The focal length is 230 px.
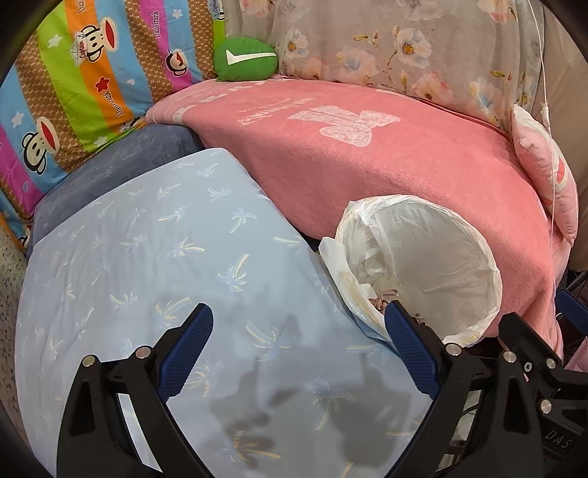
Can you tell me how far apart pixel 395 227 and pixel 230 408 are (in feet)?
1.169

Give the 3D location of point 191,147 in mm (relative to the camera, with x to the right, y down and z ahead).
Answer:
(-385, -333, 694)

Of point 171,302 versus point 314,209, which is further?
point 314,209

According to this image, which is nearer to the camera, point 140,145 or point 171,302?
point 171,302

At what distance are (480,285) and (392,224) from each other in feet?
0.595

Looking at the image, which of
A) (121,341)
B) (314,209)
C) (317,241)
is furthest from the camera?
(317,241)

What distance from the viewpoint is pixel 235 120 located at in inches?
20.08

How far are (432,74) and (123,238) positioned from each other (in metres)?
1.086

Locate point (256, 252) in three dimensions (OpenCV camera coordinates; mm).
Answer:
(-54, 15, 282)

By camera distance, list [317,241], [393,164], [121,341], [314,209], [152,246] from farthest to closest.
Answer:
[317,241]
[314,209]
[393,164]
[152,246]
[121,341]

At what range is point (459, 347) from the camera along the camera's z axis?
0.064 metres

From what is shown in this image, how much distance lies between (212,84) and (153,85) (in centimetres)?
33.0

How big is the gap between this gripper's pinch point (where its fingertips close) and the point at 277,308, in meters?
0.110

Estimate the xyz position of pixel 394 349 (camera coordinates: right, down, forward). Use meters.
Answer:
(0.097, 0.110, 0.196)

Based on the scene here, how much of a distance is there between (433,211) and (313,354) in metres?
0.288

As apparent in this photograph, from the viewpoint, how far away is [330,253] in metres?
0.248

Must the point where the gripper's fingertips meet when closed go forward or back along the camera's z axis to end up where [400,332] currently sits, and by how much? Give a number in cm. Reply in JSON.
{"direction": "back", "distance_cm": 3.8}

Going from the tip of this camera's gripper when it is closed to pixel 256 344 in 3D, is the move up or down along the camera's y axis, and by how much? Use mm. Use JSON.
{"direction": "down", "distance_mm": 69}

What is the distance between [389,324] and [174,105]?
103.0cm

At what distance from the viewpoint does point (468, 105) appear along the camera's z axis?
0.578 meters

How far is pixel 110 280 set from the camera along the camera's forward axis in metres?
0.244

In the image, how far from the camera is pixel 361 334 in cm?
20.9

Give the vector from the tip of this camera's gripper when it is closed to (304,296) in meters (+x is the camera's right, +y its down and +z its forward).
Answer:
(0.006, 0.026, 0.110)

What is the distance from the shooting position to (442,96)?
63.6 centimetres

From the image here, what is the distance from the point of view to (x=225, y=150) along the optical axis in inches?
19.23

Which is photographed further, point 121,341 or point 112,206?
point 112,206

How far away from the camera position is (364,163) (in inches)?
14.52
